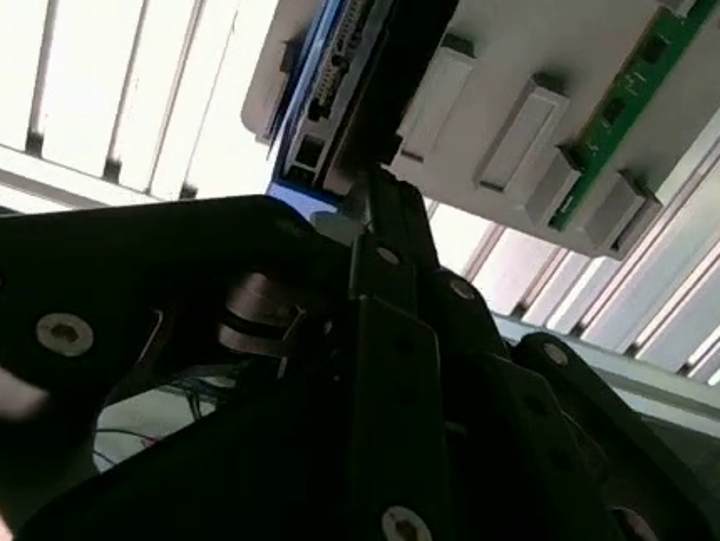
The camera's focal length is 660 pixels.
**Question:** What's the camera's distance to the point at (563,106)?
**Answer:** 299 mm

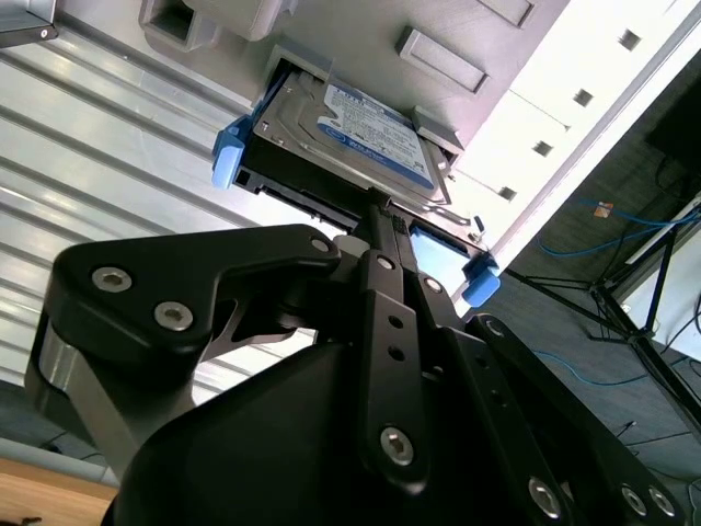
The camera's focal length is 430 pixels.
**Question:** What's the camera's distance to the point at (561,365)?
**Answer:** 1553 mm

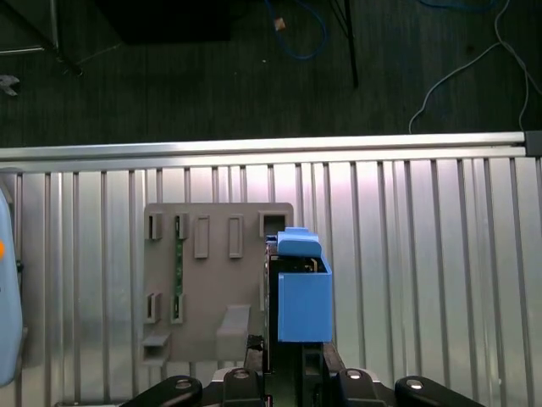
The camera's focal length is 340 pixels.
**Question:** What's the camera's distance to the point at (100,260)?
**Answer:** 466 mm

